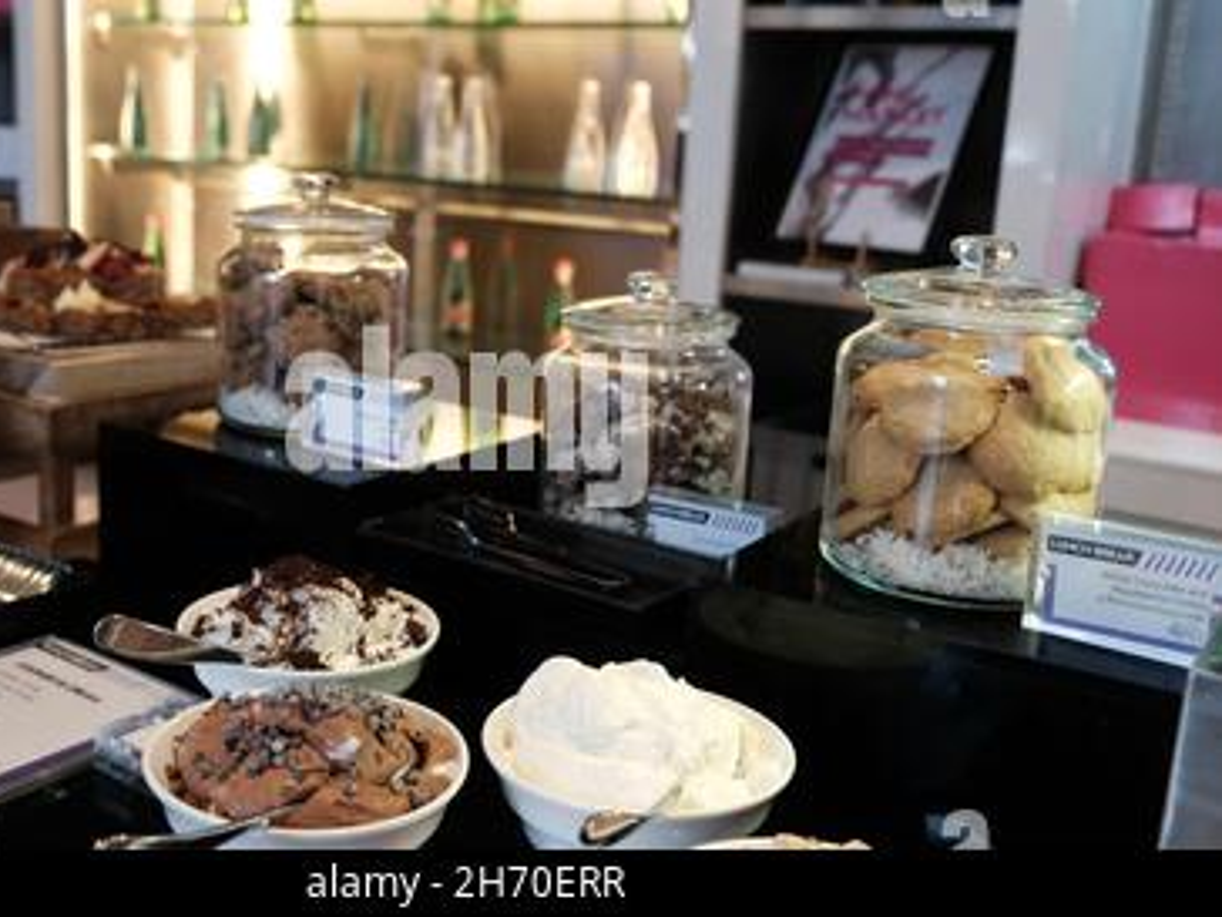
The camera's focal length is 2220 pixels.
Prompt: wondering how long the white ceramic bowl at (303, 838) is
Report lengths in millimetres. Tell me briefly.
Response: I'd guess 147 mm.

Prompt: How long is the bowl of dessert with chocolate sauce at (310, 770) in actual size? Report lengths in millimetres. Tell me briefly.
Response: Around 160 mm, longest side.

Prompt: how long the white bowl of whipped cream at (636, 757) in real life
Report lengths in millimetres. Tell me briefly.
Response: 152 mm or so.

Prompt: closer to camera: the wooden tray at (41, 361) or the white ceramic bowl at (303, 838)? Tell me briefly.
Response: The white ceramic bowl, it seems.

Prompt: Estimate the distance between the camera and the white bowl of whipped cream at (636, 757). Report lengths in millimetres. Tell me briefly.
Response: It's about 1085 mm away.

